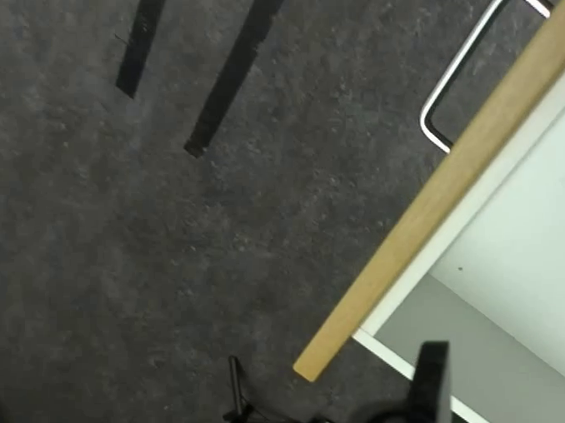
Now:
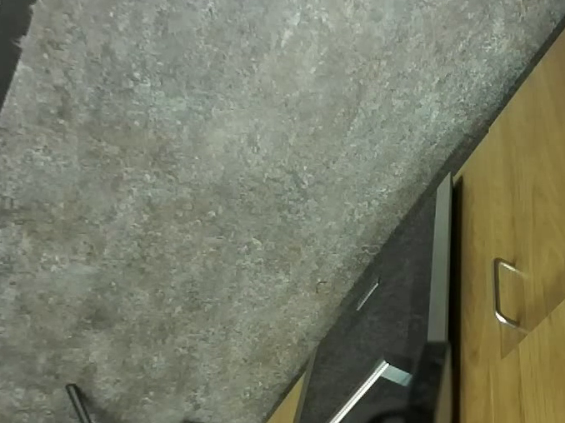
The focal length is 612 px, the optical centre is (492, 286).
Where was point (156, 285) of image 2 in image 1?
[319, 280]
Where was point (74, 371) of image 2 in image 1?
[238, 345]
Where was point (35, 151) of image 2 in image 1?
[249, 143]
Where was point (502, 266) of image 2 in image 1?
out of view
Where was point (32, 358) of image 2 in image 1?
[209, 325]
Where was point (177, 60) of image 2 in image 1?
[379, 77]
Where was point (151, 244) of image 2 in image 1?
[323, 242]
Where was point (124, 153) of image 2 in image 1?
[318, 156]
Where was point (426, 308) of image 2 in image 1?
hidden
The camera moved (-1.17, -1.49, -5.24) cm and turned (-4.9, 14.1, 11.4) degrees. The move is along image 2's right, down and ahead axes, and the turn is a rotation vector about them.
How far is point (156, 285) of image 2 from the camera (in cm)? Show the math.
Match in image 1: (319, 280)
Lens distortion: small
Corrected for the turn = (319, 280) rotated by (4.9, -14.1, -11.4) degrees = (138, 278)
Parallax in x = 138 - 156 = -18 px
Pixels from centre = 138 - 492 = -354 px
Depth = (focal length × move right - pixels from centre × move ahead) / parallax = (612 × (-1.17) - (-354) × (-5.24)) / (-18) = (-716.04 - 1854.96) / (-18) = -2571 / (-18) = 142.8 cm
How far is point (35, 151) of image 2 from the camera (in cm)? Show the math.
Match in image 1: (249, 143)
Lens distortion: small
Corrected for the turn = (249, 143) rotated by (4.9, -14.1, -11.4) degrees = (8, 137)
Parallax in x = 8 - 35 = -27 px
Pixels from centre = 8 - 492 = -484 px
Depth = (focal length × move right - pixels from centre × move ahead) / parallax = (612 × (-1.17) - (-484) × (-5.24)) / (-27) = (-716.04 - 2536.16) / (-27) = -3252.2 / (-27) = 120.5 cm
